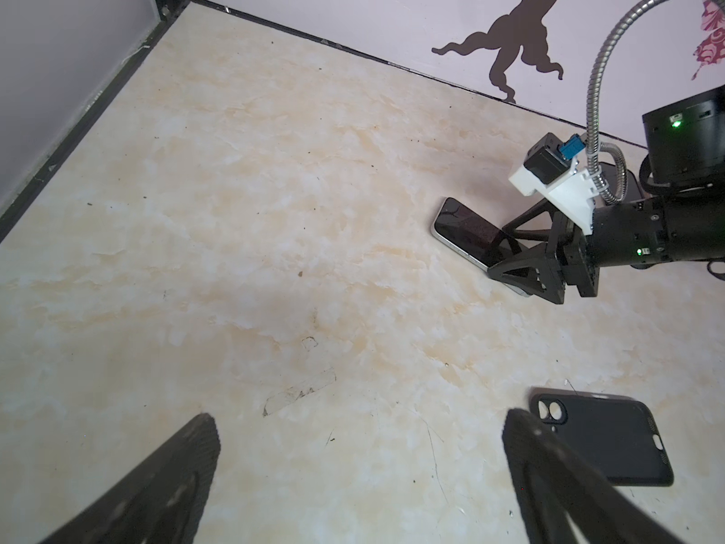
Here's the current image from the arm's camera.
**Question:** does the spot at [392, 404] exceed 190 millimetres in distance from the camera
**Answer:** yes

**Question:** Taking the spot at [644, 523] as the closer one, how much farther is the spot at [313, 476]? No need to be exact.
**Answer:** The spot at [313, 476] sits 195 millimetres further back.

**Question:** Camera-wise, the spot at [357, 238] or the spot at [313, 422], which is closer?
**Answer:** The spot at [313, 422].

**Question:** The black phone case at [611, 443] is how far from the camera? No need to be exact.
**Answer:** About 325 millimetres.

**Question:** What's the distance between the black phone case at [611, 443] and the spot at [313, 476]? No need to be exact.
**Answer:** I'd say 306 millimetres.

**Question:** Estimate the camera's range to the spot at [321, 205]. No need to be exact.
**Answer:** Estimated at 367 millimetres.

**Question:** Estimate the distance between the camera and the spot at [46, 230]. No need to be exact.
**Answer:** Depth: 281 millimetres.

